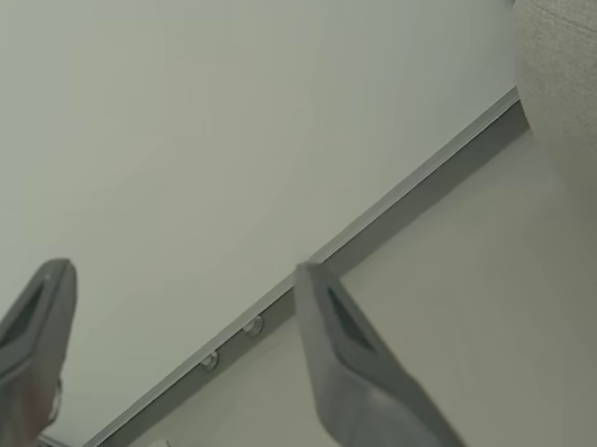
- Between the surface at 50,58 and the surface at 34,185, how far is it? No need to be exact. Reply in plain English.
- The distance of the surface at 34,185 from the surface at 50,58 is about 0.15 meters.
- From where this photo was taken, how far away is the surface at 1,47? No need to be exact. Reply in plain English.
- Looking through the camera, the surface at 1,47 is about 0.51 meters away.
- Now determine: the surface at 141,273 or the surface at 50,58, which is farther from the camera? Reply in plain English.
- Between the surface at 50,58 and the surface at 141,273, the one that lies farther from the camera is the surface at 141,273.
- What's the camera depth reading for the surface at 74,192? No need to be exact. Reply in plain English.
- Looking through the camera, the surface at 74,192 is about 0.62 meters away.
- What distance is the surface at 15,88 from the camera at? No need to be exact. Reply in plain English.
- In this image, the depth of the surface at 15,88 is roughly 0.54 meters.
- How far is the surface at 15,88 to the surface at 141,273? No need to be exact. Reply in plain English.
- The actual distance between the surface at 15,88 and the surface at 141,273 is close to 0.28 meters.
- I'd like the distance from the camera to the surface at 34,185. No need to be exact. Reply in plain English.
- Relative to the camera, the surface at 34,185 sits at a depth of 0.60 meters.
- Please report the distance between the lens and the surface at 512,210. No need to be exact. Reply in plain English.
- From the viewpoint of this photo, the surface at 512,210 is 0.67 meters away.
